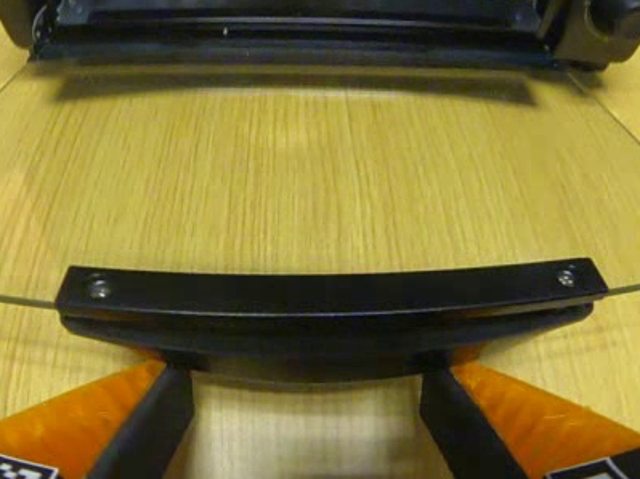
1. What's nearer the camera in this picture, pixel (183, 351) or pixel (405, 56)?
pixel (183, 351)
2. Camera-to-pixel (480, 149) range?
21.1 centimetres
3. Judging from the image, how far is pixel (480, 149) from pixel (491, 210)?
3.5 centimetres
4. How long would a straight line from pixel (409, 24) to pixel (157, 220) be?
14.8 centimetres
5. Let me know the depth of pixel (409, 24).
21.1 centimetres
